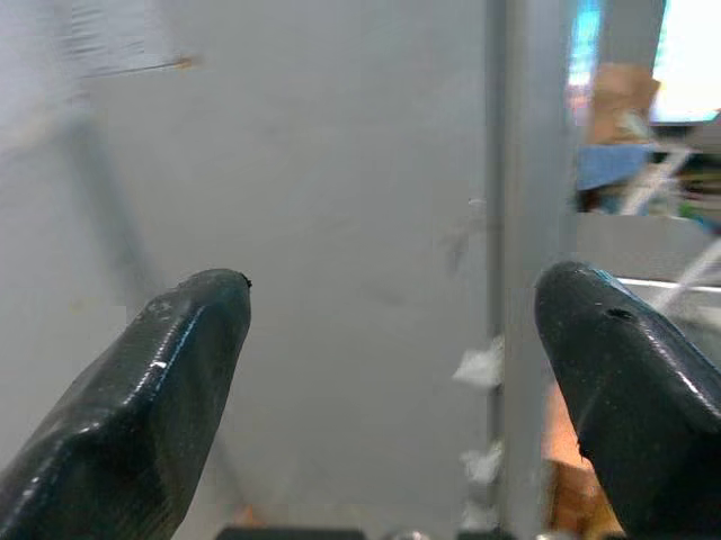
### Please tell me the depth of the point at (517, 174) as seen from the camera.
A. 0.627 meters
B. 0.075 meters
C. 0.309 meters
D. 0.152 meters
C

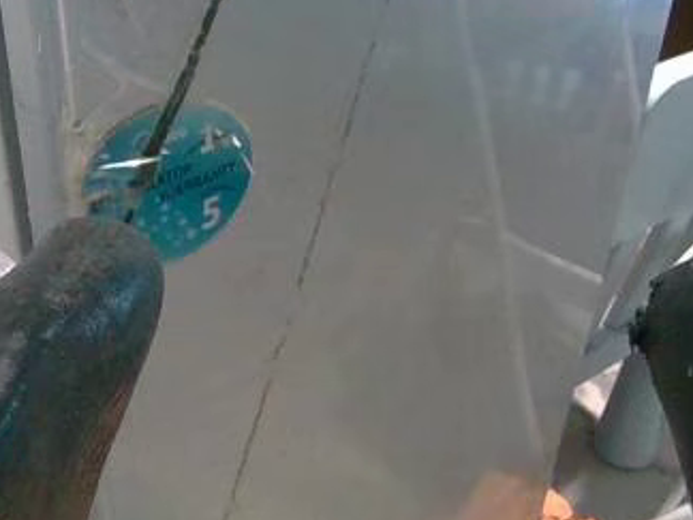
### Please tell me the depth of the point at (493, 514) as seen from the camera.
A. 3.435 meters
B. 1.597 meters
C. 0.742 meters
C

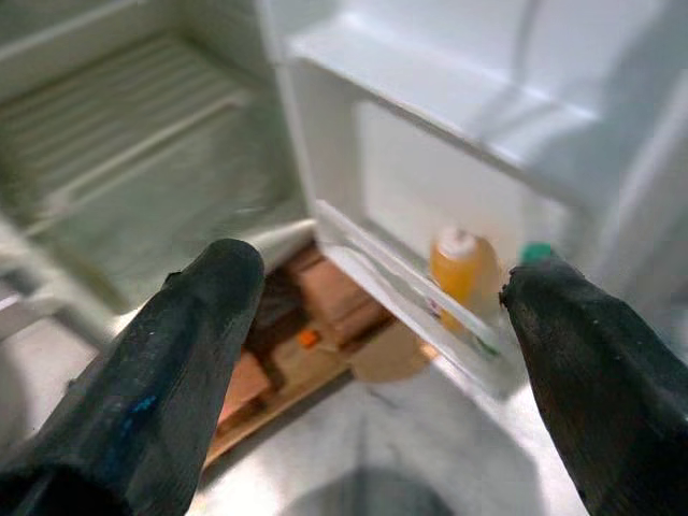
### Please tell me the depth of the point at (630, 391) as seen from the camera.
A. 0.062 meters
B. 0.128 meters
A

